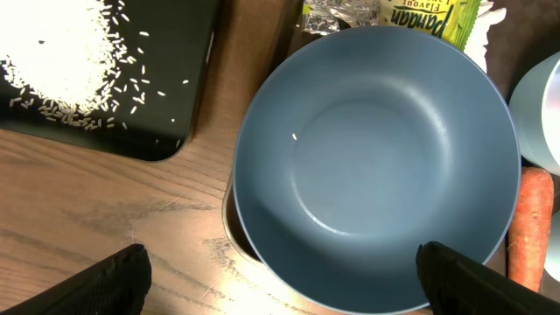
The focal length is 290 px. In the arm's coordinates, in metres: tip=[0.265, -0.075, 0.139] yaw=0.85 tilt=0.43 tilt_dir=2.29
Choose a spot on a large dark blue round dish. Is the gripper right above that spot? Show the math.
Large dark blue round dish: pixel (378, 166)
Going straight down, the gripper lands at: (270, 194)
Gap right in the picture ~ 0.091 m
Gap up in the picture ~ 0.022 m
Picture right, in the arm's axes = (cos(yaw), sin(yaw)) = (cos(0.85), sin(0.85)) = (0.660, 0.751)
Picture up, in the arm's axes = (-sin(yaw), cos(yaw)) = (-0.751, 0.660)
Move = gap right * picture right + gap up * picture up = 0.091 * (0.660, 0.751) + 0.022 * (-0.751, 0.660) = (0.044, 0.083) m
New position = tip + move = (0.265, -0.075) + (0.044, 0.083) = (0.309, 0.008) m
Distance to move = sqrt(0.044**2 + 0.083**2) = 0.094 m
Lined up (within 0.02 m)? 0.094 >= 0.02, so no
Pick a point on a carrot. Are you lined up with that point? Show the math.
Carrot: pixel (529, 227)
Going straight down, the gripper lands at: (270, 194)
Gap right in the picture ~ 0.209 m
Gap up in the picture ~ -0.026 m
Picture right, in the arm's axes = (cos(yaw), sin(yaw)) = (cos(0.85), sin(0.85)) = (0.660, 0.751)
Picture up, in the arm's axes = (-sin(yaw), cos(yaw)) = (-0.751, 0.660)
Move = gap right * picture right + gap up * picture up = 0.209 * (0.660, 0.751) + (-0.026) * (-0.751, 0.660) = (0.157, 0.140) m
New position = tip + move = (0.265, -0.075) + (0.157, 0.140) = (0.422, 0.065) m
Distance to move = sqrt(0.157**2 + 0.140**2) = 0.210 m
Lined up (within 0.02 m)? 0.210 >= 0.02, so no
